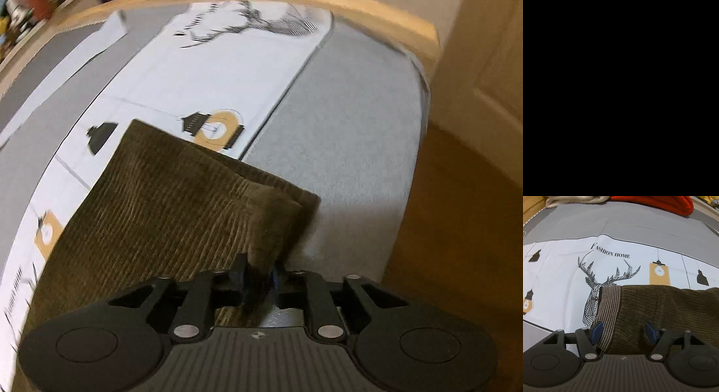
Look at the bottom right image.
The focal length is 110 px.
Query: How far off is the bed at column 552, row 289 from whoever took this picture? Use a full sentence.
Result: The estimated depth of the bed at column 552, row 289 from the camera is 0.25m.
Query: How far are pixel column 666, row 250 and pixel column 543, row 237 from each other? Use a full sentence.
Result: Pixel column 666, row 250 and pixel column 543, row 237 sit about 0.51m from each other.
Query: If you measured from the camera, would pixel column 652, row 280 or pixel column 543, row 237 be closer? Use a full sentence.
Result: Checking pixel column 652, row 280 against pixel column 543, row 237, the one with less depth is pixel column 652, row 280.
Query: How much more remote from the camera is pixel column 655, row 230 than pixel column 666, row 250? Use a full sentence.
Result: Relative to the camera, pixel column 655, row 230 is deeper than pixel column 666, row 250 by 0.05m.
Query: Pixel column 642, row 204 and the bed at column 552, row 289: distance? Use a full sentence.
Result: Measured point to point, pixel column 642, row 204 and the bed at column 552, row 289 are 0.71m apart.
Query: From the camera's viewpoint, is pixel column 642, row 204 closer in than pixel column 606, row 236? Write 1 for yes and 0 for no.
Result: 0
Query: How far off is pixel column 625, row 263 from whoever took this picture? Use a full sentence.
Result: The camera is separated from pixel column 625, row 263 by 0.30m.
